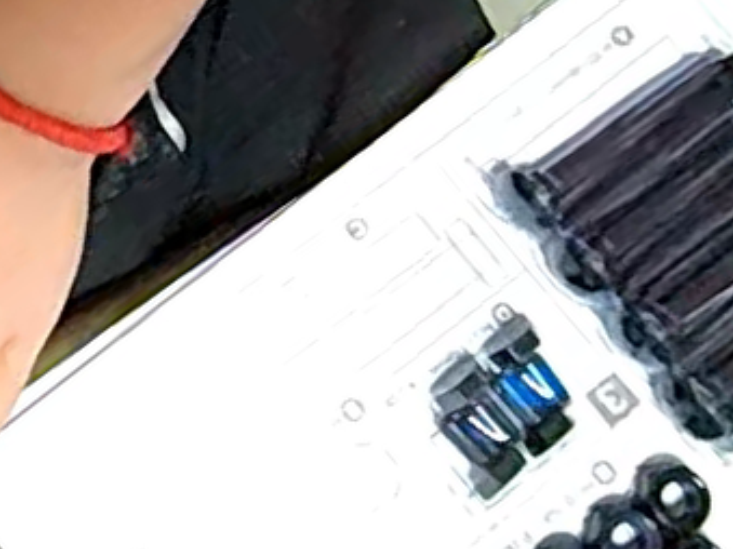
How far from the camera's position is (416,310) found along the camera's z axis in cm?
31.9

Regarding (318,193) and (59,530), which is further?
(318,193)

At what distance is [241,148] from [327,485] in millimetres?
107

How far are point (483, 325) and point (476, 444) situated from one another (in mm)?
31

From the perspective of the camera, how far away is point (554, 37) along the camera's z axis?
34.4 centimetres

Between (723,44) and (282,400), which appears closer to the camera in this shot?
(282,400)

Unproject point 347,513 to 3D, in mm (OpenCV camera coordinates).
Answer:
(-5, 58, 303)

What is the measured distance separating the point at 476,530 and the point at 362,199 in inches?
3.40

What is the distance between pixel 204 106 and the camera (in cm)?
36.0

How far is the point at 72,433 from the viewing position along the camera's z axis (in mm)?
295

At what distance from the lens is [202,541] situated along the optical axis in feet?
0.966

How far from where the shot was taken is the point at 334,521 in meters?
0.302

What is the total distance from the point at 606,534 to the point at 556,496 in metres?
0.014

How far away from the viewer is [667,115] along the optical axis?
0.330 m

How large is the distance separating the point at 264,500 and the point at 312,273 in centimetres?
5.8

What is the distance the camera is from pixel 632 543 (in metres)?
0.310

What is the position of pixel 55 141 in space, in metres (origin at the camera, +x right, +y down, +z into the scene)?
(-0.061, -0.026, 0.235)

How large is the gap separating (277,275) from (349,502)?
0.059 meters

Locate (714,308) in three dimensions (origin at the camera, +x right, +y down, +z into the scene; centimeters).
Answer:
(8.4, 0.8, 32.0)

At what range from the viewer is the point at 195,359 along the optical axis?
1.001ft

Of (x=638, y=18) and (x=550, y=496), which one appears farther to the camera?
(x=638, y=18)
